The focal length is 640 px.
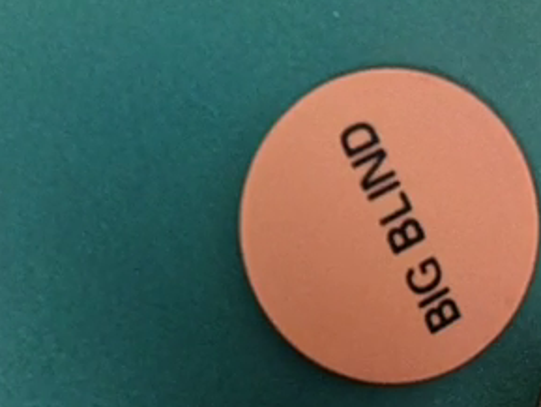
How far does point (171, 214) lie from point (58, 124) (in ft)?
0.072

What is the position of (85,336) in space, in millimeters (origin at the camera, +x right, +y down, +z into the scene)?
(-28, 20, 91)

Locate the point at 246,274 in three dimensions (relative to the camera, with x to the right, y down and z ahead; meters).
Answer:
(-0.004, 0.011, 0.095)

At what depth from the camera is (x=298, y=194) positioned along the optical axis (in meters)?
0.095

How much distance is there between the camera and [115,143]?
0.305 ft

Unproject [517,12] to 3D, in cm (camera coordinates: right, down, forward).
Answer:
(4.3, -3.4, 10.4)

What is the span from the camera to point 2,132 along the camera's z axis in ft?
0.297

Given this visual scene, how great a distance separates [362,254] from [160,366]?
3.5 centimetres

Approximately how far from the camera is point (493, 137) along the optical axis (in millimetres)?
100

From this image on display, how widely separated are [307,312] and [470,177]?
3.4 centimetres

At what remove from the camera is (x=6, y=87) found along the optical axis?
0.091 m

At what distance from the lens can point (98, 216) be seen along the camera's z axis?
9.2cm

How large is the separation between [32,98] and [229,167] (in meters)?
0.032

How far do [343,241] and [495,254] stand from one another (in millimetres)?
26

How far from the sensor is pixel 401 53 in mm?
100

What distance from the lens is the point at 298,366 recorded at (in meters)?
0.096

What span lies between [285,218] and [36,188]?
0.038 meters

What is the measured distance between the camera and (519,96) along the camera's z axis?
0.103 m
